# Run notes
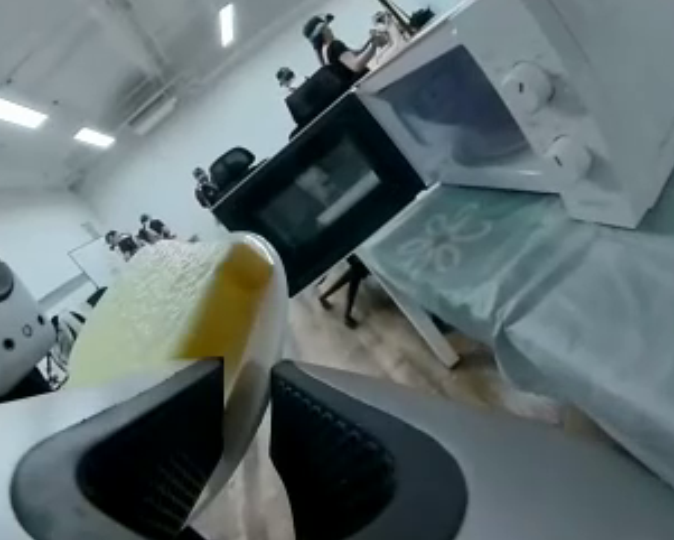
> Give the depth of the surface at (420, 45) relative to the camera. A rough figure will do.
As far as I can tell, the surface at (420, 45) is 35 cm from the camera.
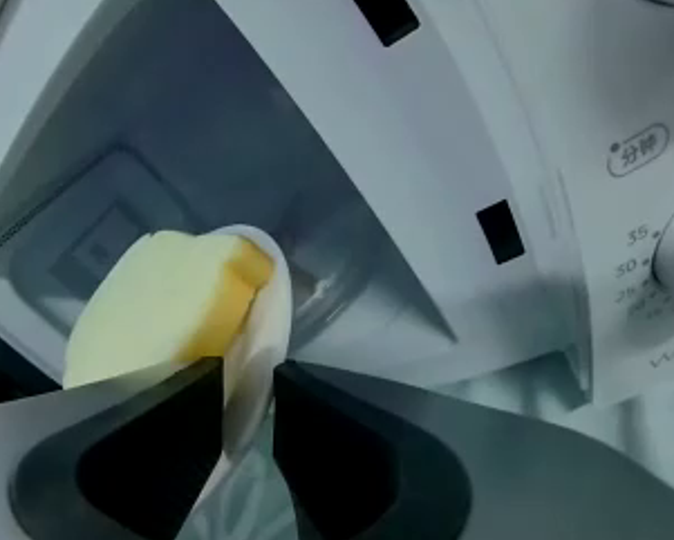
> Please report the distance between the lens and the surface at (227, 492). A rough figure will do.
The camera's distance to the surface at (227, 492) comes out to 20 cm.
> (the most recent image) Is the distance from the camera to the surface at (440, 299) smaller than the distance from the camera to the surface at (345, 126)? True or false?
false
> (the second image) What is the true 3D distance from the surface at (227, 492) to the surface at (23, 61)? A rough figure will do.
The vector from the surface at (227, 492) to the surface at (23, 61) has a length of 26 cm.
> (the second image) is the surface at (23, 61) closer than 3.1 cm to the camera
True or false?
false
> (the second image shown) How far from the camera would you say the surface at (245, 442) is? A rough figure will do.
The distance from the camera to the surface at (245, 442) is 11 cm.
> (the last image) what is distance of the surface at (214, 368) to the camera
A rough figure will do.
The surface at (214, 368) lies at roughly 10 cm from the camera.
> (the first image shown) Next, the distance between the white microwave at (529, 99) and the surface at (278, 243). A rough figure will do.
The actual distance between the white microwave at (529, 99) and the surface at (278, 243) is close to 49 cm.
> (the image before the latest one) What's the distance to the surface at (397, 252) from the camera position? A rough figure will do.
In camera coordinates, the surface at (397, 252) has a depth of 59 cm.
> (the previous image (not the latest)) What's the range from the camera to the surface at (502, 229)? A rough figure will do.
The surface at (502, 229) appears at a camera distance of 44 cm.
